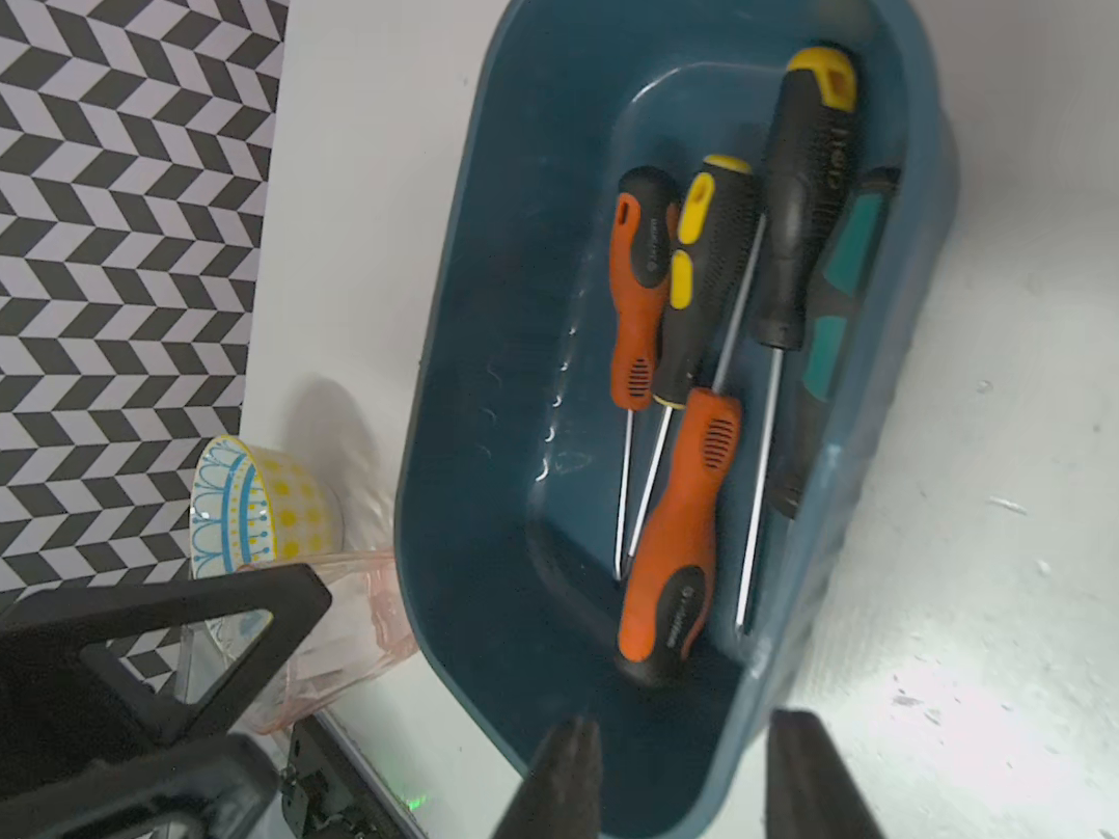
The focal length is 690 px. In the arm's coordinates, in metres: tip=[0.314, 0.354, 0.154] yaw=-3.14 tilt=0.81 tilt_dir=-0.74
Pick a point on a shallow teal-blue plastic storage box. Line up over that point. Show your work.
Shallow teal-blue plastic storage box: at (652, 30)
Spot straight below the gripper: (949, 549)
Gap right in the image ≈ -0.089 m
Gap up in the image ≈ 0.160 m
Image right, in the arm's axes = (cos(yaw), sin(yaw)) = (cos(-3.14), sin(-3.14)) = (-1.000, -0.002)
Image up, in the arm's axes = (-sin(yaw), cos(yaw)) = (0.002, -1.000)
Move = gap right × image right + gap up × image up = -0.089 × (-1.000, -0.002) + 0.160 × (0.002, -1.000) = (0.089, -0.160) m
Target = tip + move = (0.314, 0.354) + (0.089, -0.160) = (0.403, 0.194) m
Length of the move = √(0.089² + (-0.160)²) = 0.183 m
Lined up to begin with (within 0.02 m)? 0.183 ≥ 0.02, so no
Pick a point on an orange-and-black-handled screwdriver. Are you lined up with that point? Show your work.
Orange-and-black-handled screwdriver: at (645, 207)
Spot straight below the gripper: (949, 549)
Gap right in the image ≈ -0.093 m
Gap up in the image ≈ 0.102 m
Image right, in the arm's axes = (cos(yaw), sin(yaw)) = (cos(-3.14), sin(-3.14)) = (-1.000, -0.002)
Image up, in the arm's axes = (-sin(yaw), cos(yaw)) = (0.002, -1.000)
Move = gap right × image right + gap up × image up = -0.093 × (-1.000, -0.002) + 0.102 × (0.002, -1.000) = (0.093, -0.102) m
Target = tip + move = (0.314, 0.354) + (0.093, -0.102) = (0.407, 0.252) m
Length of the move = √(0.093² + (-0.102)²) = 0.138 m
Lined up (within 0.02 m)? 0.138 ≥ 0.02, so no
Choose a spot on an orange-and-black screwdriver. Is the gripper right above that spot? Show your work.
Orange-and-black screwdriver: at (665, 605)
Spot straight below the gripper: (949, 549)
Gap right in the image ≈ -0.086 m
Gap up in the image ≈ -0.027 m
Image right, in the arm's axes = (cos(yaw), sin(yaw)) = (cos(-3.14), sin(-3.14)) = (-1.000, -0.002)
Image up, in the arm's axes = (-sin(yaw), cos(yaw)) = (0.002, -1.000)
Move = gap right × image right + gap up × image up = -0.086 × (-1.000, -0.002) + (-0.027) × (0.002, -1.000) = (0.086, 0.027) m
Target = tip + move = (0.314, 0.354) + (0.086, 0.027) = (0.400, 0.381) m
Length of the move = √(0.086² + 0.027²) = 0.090 m
Lined up (within 0.02 m)? 0.090 ≥ 0.02, so no
